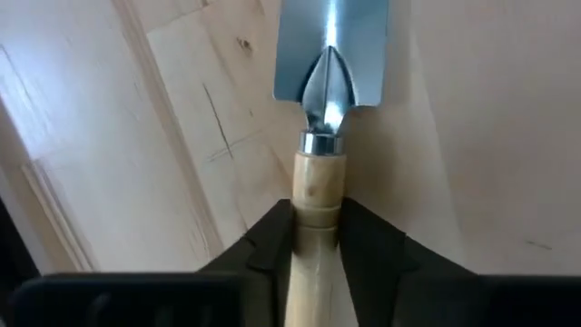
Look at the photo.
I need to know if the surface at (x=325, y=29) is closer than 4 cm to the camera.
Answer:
nope
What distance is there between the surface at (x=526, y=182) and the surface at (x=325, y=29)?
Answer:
approximately 7.4 cm
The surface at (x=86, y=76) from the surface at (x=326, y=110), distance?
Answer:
approximately 7.7 cm
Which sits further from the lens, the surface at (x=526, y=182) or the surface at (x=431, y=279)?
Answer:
the surface at (x=526, y=182)
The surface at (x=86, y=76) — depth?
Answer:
approximately 9.4 cm
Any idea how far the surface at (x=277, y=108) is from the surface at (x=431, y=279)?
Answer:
approximately 6.0 cm
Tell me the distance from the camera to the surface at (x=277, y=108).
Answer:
approximately 8.9 cm
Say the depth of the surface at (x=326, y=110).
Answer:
approximately 8.7 cm
